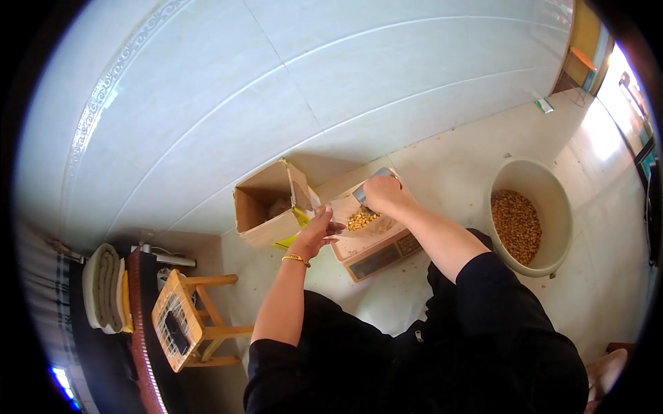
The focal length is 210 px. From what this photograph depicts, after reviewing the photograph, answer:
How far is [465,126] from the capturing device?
0.83 metres

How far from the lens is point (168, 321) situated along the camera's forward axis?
0.54m

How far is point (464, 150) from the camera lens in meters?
0.82

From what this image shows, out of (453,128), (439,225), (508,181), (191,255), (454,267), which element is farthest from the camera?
(191,255)

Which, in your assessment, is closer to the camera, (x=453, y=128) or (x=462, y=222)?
(x=462, y=222)

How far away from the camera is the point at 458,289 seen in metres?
0.27

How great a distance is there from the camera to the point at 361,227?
0.68m

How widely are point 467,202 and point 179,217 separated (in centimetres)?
132.9

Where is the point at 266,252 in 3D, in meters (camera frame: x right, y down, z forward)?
(-0.317, 0.177, 0.897)

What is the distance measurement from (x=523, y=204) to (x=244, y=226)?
39.68 inches

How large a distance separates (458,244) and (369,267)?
50.9cm

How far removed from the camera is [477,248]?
25.4cm

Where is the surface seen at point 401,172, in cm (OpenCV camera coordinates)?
(27.5, -17.7, 89.1)

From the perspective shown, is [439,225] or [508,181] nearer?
[439,225]

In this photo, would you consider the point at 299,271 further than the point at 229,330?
No

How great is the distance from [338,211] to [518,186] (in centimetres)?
61.5

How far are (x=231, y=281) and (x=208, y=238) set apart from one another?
0.37 metres

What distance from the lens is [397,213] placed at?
37.0 cm

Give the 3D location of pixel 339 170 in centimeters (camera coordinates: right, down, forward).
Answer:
(0.4, -19.1, 96.4)

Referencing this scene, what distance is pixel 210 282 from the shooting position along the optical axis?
794mm

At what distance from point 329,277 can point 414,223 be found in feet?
1.89

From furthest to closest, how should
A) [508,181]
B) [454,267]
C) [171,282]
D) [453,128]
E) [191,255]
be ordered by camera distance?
[191,255], [453,128], [171,282], [508,181], [454,267]

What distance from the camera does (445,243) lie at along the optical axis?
0.29 metres
